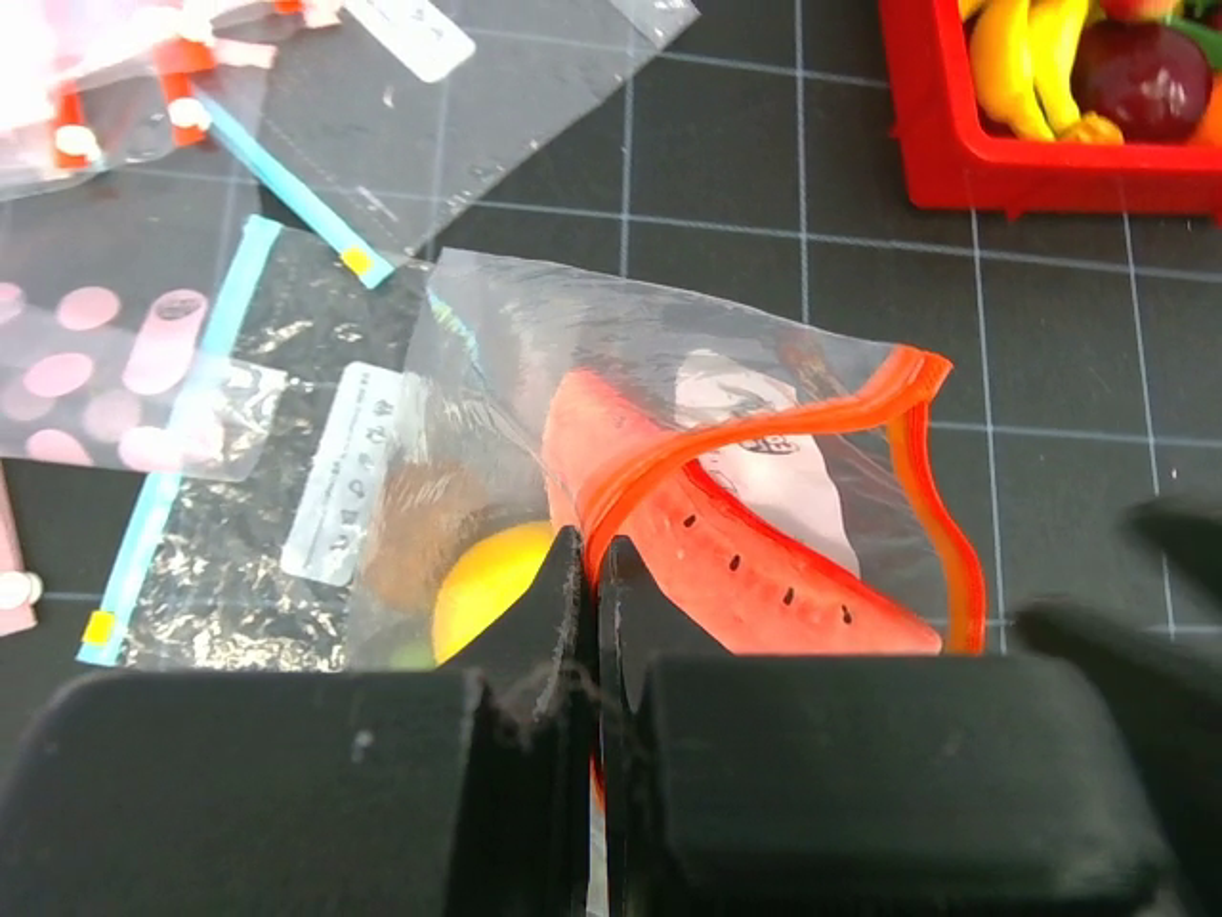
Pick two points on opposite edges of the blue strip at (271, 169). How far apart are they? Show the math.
Real size ≈ 13.9 cm
Endpoints: (195, 94), (382, 279)
Apparent size = √((382 − 195)² + (279 − 94)²) = 263 px
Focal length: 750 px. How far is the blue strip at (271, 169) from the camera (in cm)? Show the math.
Depth = focal length × real size / apparent size = 750 × 13.9 / 263 = 39.6 cm
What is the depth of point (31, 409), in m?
0.318
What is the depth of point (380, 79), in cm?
40.8
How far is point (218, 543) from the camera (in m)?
0.350
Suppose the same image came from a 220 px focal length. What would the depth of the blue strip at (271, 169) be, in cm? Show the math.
Depth = focal length × real size / apparent size = 220 × 13.9 / 263 = 11.6 cm
